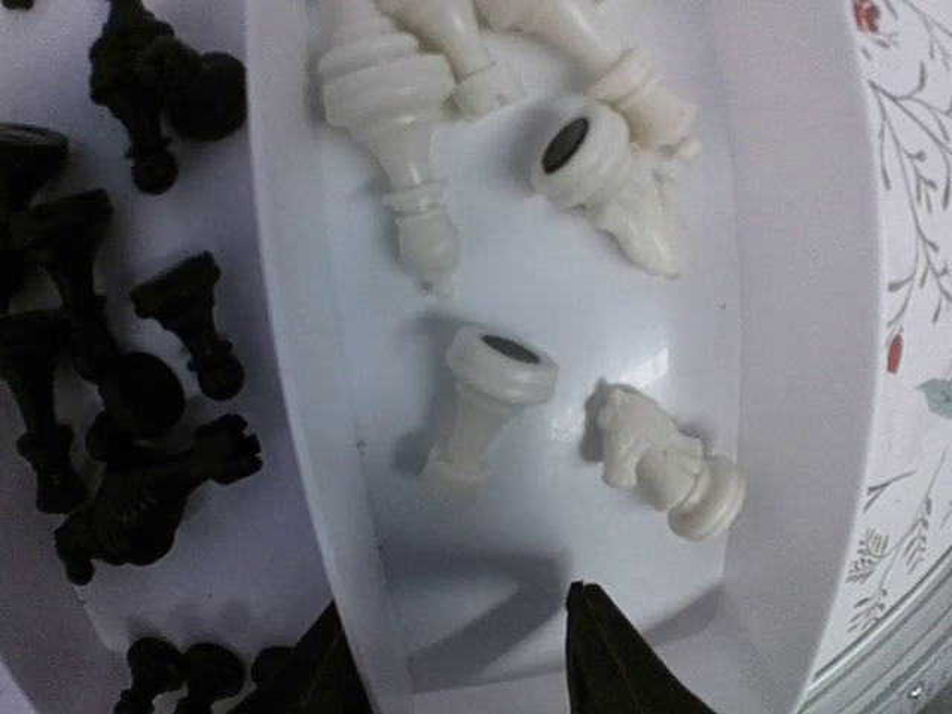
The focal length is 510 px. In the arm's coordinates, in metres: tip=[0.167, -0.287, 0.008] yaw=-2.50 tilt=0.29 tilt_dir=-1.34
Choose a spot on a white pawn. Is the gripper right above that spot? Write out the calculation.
White pawn: at (448, 23)
Spot straight below the gripper: (472, 602)
Offset right in the picture ≈ -0.004 m
Offset up in the picture ≈ 0.108 m
Picture right, in the arm's axes = (cos(yaw), sin(yaw)) = (cos(-2.50), sin(-2.50)) = (-0.801, -0.598)
Picture up, in the arm's axes = (-sin(yaw), cos(yaw)) = (0.598, -0.801)
Move = offset right × picture right + offset up × picture up = -0.004 × (-0.801, -0.598) + 0.108 × (0.598, -0.801) = (0.068, -0.084) m
Target = tip + move = (0.167, -0.287) + (0.068, -0.084) = (0.235, -0.371) m
Length of the move = √(0.068² + (-0.084)²) = 0.108 m
Lined up (within 0.02 m)? 0.108 ≥ 0.02, so no
